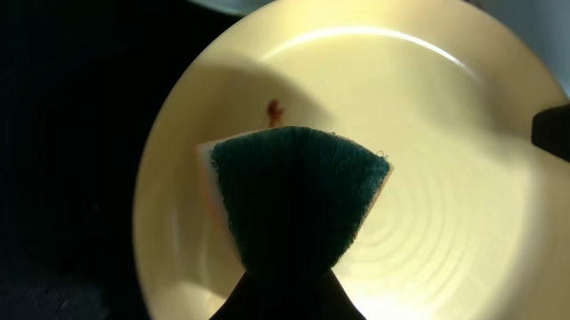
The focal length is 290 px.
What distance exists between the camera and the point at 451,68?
134 millimetres

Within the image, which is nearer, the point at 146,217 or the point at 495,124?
the point at 146,217

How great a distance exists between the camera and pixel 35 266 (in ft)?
0.357

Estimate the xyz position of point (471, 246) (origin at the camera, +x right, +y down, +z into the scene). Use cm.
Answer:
(9.2, 4.3, 14.4)

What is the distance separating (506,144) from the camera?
13.5cm

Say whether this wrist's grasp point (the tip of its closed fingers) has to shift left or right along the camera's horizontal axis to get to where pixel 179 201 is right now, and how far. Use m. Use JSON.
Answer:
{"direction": "left", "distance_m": 0.040}

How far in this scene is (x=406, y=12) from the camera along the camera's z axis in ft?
0.402

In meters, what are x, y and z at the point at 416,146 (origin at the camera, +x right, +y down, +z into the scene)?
(0.062, -0.007, 0.137)

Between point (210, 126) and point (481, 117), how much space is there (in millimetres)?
123

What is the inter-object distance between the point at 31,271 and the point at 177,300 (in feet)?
0.186

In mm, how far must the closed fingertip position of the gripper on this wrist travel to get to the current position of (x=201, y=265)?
38

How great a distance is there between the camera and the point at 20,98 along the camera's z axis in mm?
111

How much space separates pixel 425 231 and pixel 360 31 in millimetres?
98

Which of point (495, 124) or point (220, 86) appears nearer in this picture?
point (220, 86)

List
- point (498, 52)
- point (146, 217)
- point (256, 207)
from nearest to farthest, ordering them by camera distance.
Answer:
point (256, 207) → point (146, 217) → point (498, 52)

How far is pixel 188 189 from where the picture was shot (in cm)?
11.2

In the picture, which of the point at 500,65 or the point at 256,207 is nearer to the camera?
the point at 256,207

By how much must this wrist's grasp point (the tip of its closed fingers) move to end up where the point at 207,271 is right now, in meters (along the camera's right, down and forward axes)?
(-0.031, 0.010, 0.019)

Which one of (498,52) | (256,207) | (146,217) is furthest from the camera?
(498,52)

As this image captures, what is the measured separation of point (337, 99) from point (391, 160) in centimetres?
3.9

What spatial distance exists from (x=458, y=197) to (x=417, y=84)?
0.194 ft

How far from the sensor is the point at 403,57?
5.17 inches

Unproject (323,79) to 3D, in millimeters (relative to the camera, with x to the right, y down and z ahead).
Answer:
(16, -35, 126)

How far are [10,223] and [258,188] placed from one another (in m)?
0.104

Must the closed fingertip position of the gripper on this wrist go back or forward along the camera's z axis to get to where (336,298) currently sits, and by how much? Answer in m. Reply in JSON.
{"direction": "back", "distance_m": 0.027}

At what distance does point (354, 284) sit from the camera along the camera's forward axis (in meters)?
0.131

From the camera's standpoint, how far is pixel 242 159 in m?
0.075
